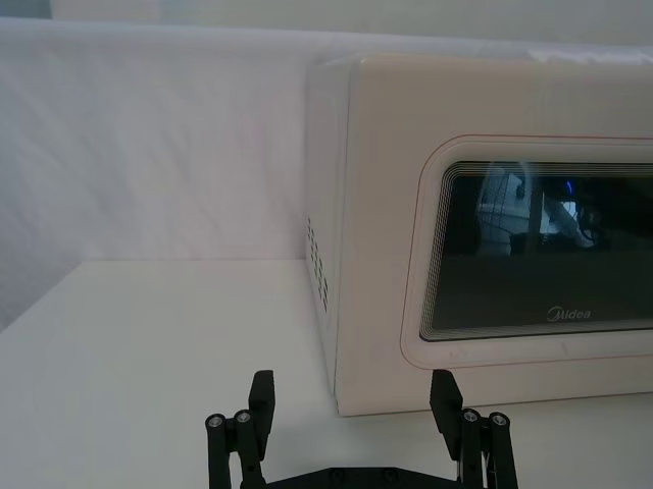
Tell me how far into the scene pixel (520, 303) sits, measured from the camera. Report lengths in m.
0.28m.
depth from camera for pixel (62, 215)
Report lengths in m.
0.52m.
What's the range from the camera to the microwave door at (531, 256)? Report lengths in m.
0.27m.
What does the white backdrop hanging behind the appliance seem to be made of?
Fabric or cloth
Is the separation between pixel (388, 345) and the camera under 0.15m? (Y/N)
N.
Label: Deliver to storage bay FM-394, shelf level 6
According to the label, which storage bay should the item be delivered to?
It should be delivered to storage bay FM-394.
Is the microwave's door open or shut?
The microwave's door is shut.
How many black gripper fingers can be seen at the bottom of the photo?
There are two black gripper fingers.
